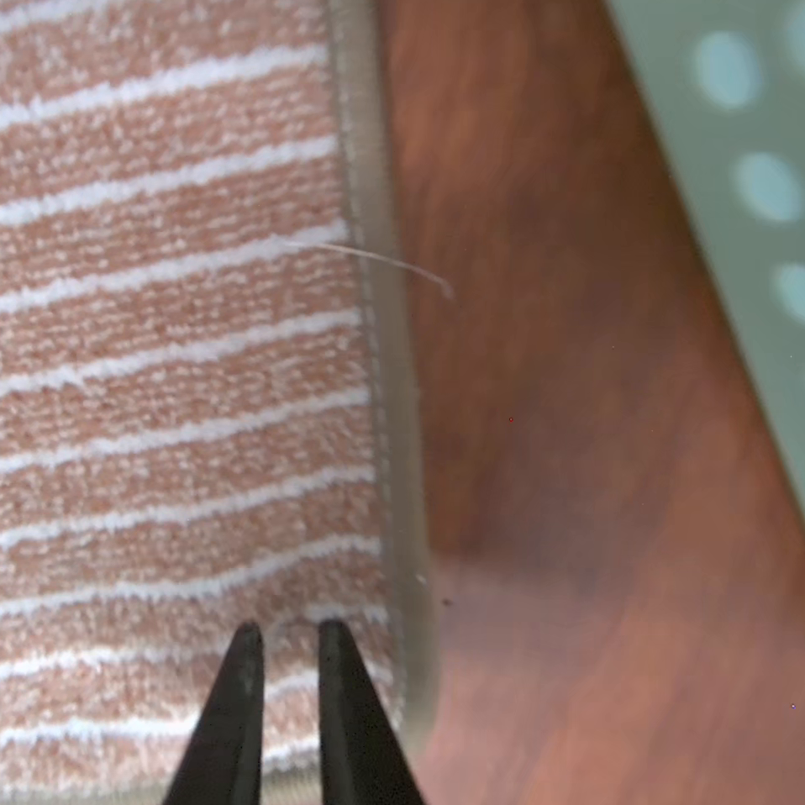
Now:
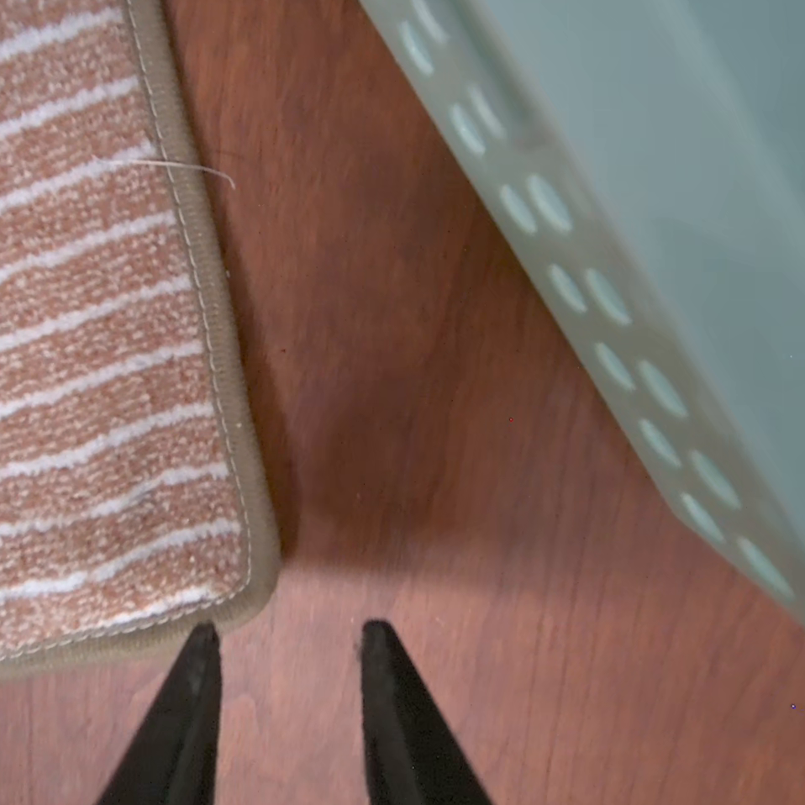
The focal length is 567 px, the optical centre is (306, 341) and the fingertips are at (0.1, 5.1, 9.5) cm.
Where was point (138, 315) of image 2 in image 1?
[303, 430]
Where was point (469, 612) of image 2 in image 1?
[618, 769]
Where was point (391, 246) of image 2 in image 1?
[610, 375]
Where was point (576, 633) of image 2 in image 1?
[726, 796]
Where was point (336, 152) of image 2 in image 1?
[562, 258]
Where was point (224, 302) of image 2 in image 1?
[411, 424]
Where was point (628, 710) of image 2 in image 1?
out of view
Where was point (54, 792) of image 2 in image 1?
out of view
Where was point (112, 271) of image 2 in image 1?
[276, 375]
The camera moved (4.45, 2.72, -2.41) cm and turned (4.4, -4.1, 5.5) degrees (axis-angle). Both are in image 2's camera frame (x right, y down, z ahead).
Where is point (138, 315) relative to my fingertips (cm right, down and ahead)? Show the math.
Match in image 1: (303, 430)
Lens distortion: small
Corrected for the turn = (303, 430) rotated by (-4.4, 4.1, -5.5) degrees = (355, 473)
Parallax in x = 355 - 138 = 217 px
Pixels from centre = 355 - 306 = 49 px
Depth = (focal length × move right - pixels from centre × move ahead) / parallax = (567 × 4.45 - 49 × (-2.41)) / 217 = (2523.15 - (-118.09)) / 217 = 2641.24 / 217 = 12.2 cm
Right of the camera = (x - centre x) × depth / focal length = (138 - 306) × 12.2 / 567 = -3.6 cm
Down from the camera = (y - centre y) × depth / focal length = (315 - 341) × 12.2 / 567 = -0.6 cm
From the fingertips = (right, down, depth) - fingertips = (-3.6, -0.6, 12.2) - (0.1, 5.1, 9.5) = (-3.7, -5.7, 2.7) cm
Is that point where the fingertips would close? no
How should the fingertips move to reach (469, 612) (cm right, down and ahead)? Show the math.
Match in image 1: (618, 769)
Lens distortion: small
Corrected for the turn = (618, 769) rotated by (-4.4, 4.1, -5.5) degrees = (743, 827)
Parallax in x = 743 - 469 = 274 px
Pixels from centre = 743 - 306 = 437 px
Depth = (focal length × move right - pixels from centre × move ahead) / parallax = (567 × 4.45 - 437 × (-2.41)) / 274 = (2523.15 - (-1053.17)) / 274 = 3576.32 / 274 = 13.1 cm
Right of the camera ≈ 3.7 cm
Down from the camera ≈ 5.8 cm
From the fingertips = (right, down, depth) - fingertips = (3.7, 5.8, 13.1) - (0.1, 5.1, 9.5) = (3.6, 0.7, 3.6) cm
Is that point where the fingertips would close? no
